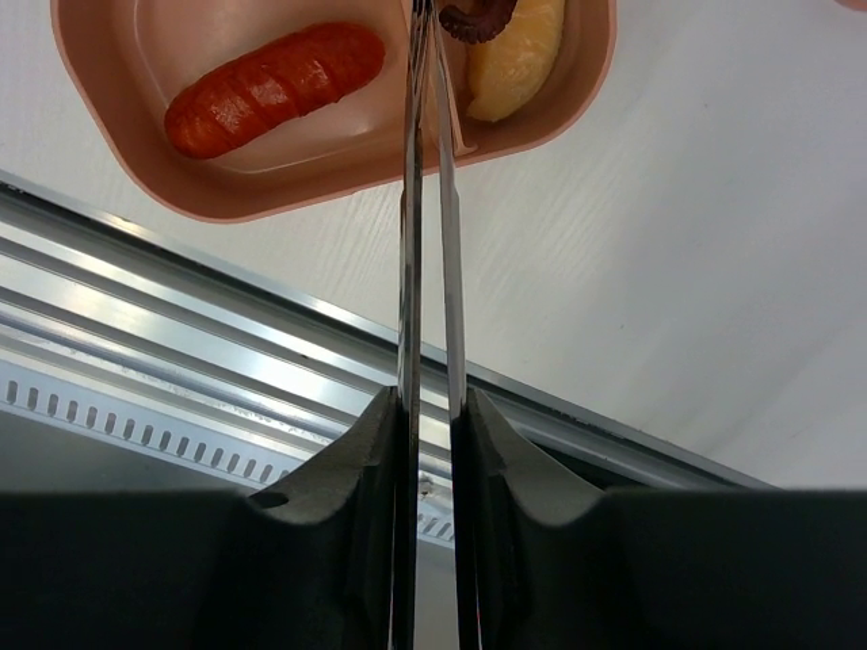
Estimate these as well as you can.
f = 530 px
Locate a red sausage with one point. Don't guess: give skip if it isn't shown.

column 271, row 88

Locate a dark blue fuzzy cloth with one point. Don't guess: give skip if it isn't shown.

skip

